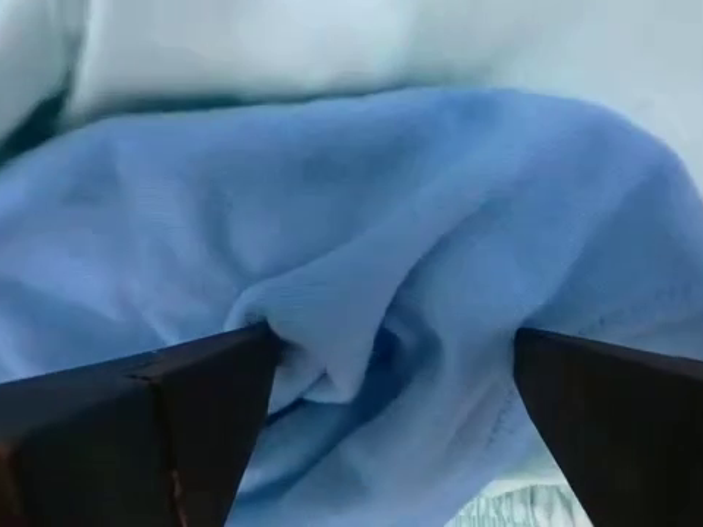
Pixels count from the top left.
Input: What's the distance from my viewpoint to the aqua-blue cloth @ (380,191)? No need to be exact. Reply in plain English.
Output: Looks like 10cm.
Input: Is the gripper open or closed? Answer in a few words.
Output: Open, with fingers apart.
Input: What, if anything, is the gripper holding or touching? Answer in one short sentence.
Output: Its fingertips are at the blue cloth and seem to be touching it, but they aren't clamped shut on it.
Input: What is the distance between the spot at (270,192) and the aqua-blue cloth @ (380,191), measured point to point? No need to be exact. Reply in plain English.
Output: Just about 2cm.
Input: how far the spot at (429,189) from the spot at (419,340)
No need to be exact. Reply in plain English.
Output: The distance is about 3cm.
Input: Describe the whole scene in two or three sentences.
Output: A crumpled blue cloth stretches across the view, with folds bunched near the middle. Paler, mint-white fabric lies behind it at the top and shows again at the bottom, where it looks gathered. Two dark gripper fingers reach in from the lower left and lower right.
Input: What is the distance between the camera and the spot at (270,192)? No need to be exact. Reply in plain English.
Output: Somewhere near 10cm.
